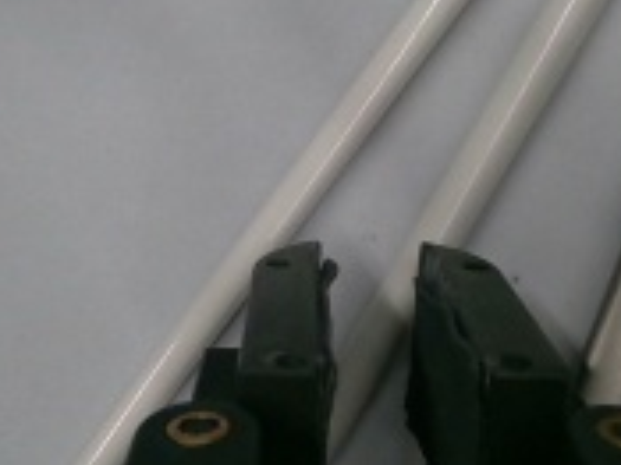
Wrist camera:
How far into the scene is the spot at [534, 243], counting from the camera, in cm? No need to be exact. 12 centimeters from the camera.
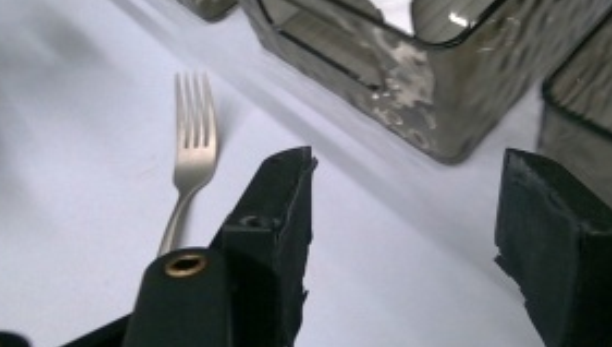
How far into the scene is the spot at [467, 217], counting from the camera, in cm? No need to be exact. 20 centimeters from the camera.
